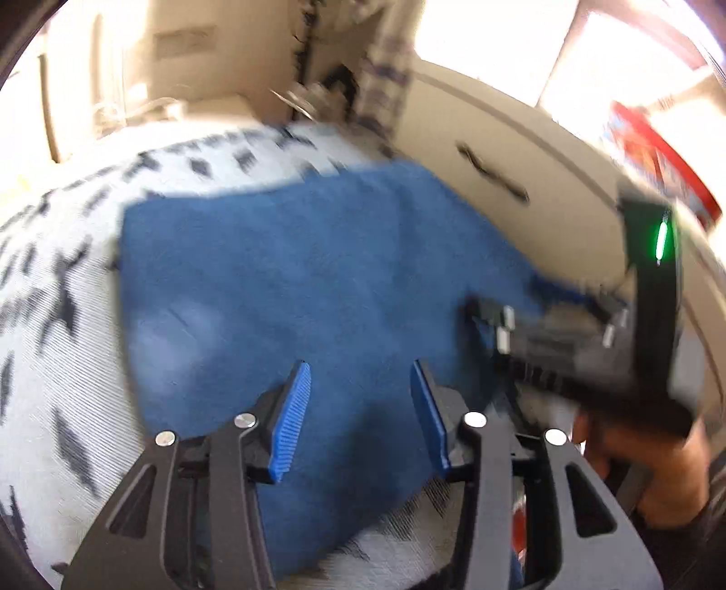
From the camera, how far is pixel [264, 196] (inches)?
9.7 inches

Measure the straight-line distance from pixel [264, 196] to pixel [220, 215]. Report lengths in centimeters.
4.8 centimeters

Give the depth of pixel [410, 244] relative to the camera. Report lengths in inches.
9.5 inches

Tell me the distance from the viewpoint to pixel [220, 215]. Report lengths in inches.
8.8 inches

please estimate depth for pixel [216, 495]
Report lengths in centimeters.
4.5 centimeters

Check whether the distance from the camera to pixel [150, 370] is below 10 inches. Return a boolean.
true

